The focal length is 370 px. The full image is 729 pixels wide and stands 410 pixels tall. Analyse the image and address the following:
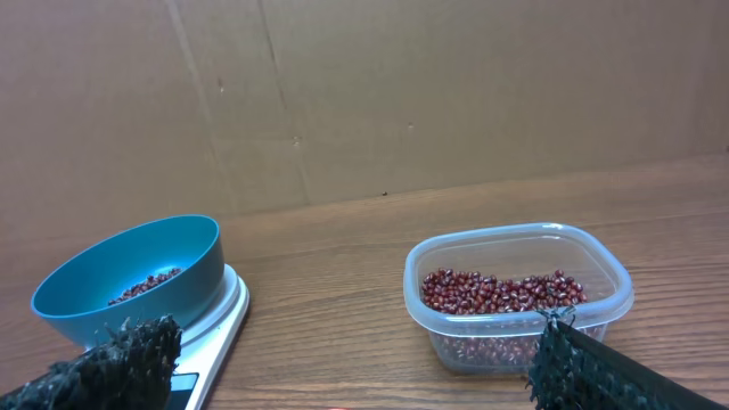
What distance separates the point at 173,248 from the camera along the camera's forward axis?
1.444 feet

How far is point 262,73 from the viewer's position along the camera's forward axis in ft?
1.912

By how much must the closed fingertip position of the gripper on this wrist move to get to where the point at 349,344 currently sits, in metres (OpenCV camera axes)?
(-0.011, 0.098, 0.253)

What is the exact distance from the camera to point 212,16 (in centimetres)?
55.5

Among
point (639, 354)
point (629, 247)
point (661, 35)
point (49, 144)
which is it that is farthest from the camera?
point (49, 144)

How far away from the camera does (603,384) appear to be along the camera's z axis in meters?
0.071

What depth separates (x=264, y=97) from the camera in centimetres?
59.8

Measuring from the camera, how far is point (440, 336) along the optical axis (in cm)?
27.3

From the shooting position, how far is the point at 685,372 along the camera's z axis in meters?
0.262

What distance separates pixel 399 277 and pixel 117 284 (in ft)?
1.045

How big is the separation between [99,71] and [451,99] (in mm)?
576

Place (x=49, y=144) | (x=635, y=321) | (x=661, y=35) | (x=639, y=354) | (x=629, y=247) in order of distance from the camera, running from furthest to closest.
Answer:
(x=49, y=144)
(x=661, y=35)
(x=629, y=247)
(x=635, y=321)
(x=639, y=354)

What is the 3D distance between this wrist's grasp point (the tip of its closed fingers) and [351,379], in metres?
0.243

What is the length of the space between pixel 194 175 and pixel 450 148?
45.4 centimetres

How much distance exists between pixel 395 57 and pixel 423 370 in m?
0.436

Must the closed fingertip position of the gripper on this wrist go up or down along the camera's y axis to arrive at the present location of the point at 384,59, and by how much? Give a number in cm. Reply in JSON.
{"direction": "up", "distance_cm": 25.2}

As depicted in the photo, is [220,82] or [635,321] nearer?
[635,321]

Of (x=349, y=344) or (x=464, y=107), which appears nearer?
(x=349, y=344)

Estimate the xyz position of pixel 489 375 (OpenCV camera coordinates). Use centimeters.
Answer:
(10.0, 13.5, 28.8)

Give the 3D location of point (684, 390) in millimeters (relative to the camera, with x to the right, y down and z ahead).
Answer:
(54, 31, 61)

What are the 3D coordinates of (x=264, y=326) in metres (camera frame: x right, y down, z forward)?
(-0.102, 0.130, 0.391)

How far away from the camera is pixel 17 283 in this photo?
1.970 feet

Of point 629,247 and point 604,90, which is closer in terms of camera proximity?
point 629,247

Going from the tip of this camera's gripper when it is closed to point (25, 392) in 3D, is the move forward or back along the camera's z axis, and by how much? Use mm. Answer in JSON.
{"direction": "back", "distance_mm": 37}

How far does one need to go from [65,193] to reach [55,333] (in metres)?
0.371

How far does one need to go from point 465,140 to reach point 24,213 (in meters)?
0.865

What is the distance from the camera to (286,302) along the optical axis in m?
0.423
